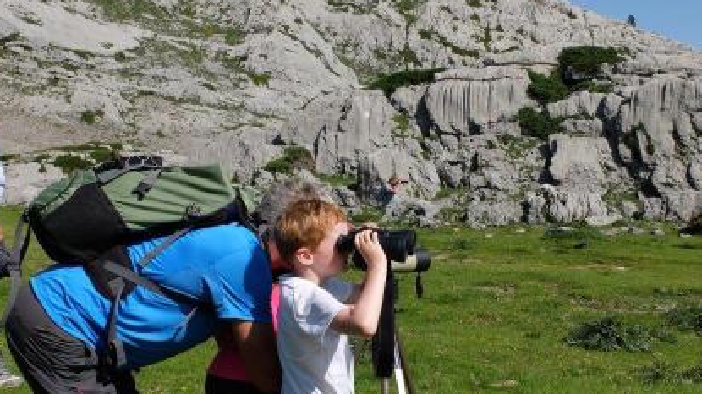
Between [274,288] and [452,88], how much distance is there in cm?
5967

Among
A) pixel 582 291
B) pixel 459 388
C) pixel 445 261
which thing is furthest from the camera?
pixel 445 261

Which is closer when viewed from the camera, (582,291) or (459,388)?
(459,388)

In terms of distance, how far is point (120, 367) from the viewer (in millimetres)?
7310

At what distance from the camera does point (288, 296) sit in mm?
7231

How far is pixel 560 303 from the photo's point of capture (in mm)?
22314

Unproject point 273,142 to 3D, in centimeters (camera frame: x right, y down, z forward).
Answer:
(-622, -433, 6898)

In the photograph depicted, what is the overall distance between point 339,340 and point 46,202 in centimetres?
273

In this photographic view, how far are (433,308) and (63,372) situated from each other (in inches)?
578

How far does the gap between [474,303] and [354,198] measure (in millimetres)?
34180

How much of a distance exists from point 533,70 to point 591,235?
31496 millimetres

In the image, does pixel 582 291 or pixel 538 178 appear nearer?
pixel 582 291

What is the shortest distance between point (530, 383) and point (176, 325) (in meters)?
7.46

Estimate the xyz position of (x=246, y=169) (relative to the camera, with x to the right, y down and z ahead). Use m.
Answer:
(-7.66, -1.97, 63.04)

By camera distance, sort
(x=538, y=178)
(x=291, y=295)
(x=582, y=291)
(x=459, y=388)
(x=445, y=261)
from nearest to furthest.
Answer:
(x=291, y=295), (x=459, y=388), (x=582, y=291), (x=445, y=261), (x=538, y=178)

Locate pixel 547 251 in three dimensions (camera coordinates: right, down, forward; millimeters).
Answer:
(8362, 2299, 35576)

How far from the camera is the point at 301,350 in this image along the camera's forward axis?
731 centimetres

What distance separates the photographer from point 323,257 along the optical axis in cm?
737

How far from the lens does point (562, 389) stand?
494 inches

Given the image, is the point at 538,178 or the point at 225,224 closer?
the point at 225,224

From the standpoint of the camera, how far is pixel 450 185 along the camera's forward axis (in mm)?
60014

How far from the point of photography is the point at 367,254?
705cm

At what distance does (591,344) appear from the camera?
54.9ft
